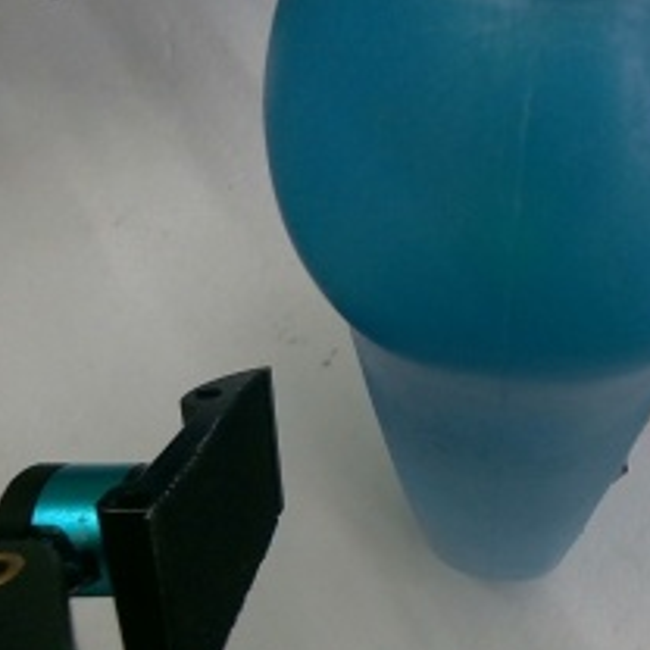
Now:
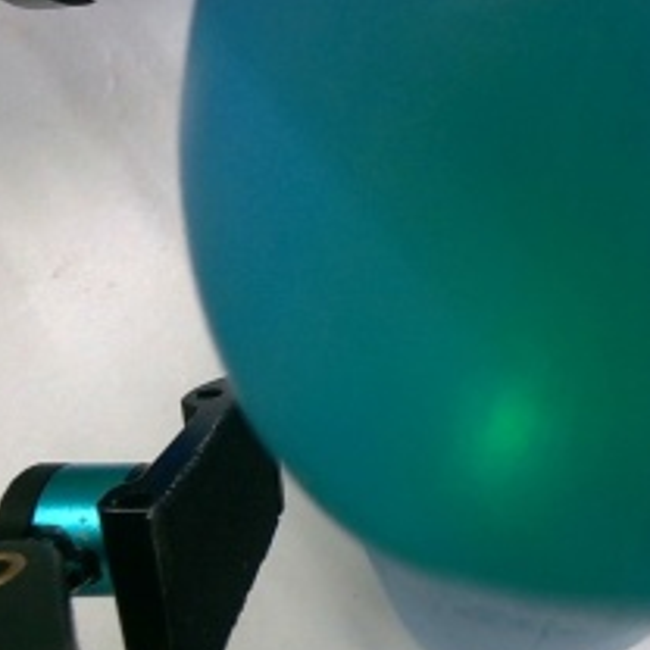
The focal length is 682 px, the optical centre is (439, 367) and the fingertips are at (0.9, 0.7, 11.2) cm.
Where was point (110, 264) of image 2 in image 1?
[164, 214]
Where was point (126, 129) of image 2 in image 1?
[181, 94]
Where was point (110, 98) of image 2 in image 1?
[168, 65]
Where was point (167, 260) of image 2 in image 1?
[212, 213]
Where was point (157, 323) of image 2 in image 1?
[206, 267]
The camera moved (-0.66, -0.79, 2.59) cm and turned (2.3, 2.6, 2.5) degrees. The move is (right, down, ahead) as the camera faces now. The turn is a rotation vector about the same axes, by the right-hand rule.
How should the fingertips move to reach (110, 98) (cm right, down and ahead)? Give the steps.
In image 1: (168, 65)
Lens distortion: small
Without the rotation = (168, 65) rotated by (-2.3, -2.6, -2.5) degrees = (124, 104)
Disparity in x = 124 - 110 = 14 px
Pixels from centre = 124 - 439 = -315 px
Depth = (focal length * move right - pixels from centre * move ahead) / disparity = (682 * (-0.66) - (-315) * 2.59) / 14 = (-450.12 - (-815.85)) / 14 = 365.73 / 14 = 26.1 cm
Right of the camera ≈ -12.7 cm
Down from the camera ≈ -10.4 cm
From the fingertips = (right, down, depth) - fingertips = (-12.7, -10.4, 26.1) - (0.9, 0.7, 11.2) = (-13.6, -11.1, 14.9) cm
Between the fingers? no
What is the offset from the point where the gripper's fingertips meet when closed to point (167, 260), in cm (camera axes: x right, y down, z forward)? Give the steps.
In image 1: (212, 213)
Lens distortion: small
Without the rotation = (212, 213) rotated by (-2.3, -2.6, -2.5) degrees = (173, 250)
Disparity in y = 250 - 260 = -10 px
Pixels from centre = 250 - 367 = -117 px
Depth = (focal length * move down - pixels from centre * move ahead) / disparity = (682 * (-0.79) - (-117) * 2.59) / (-10) = (-538.78 - (-303.03)) / (-10) = -235.75 / (-10) = 23.6 cm
Right of the camera = (x - centre x) * depth / focal length = (167 - 439) * 23.6 / 682 = -9.4 cm
Down from the camera = (y - centre y) * depth / focal length = (260 - 367) * 23.6 / 682 = -3.7 cm
From the fingertips = (right, down, depth) - fingertips = (-9.4, -3.7, 23.6) - (0.9, 0.7, 11.2) = (-10.3, -4.4, 12.4) cm
Between the fingers? no
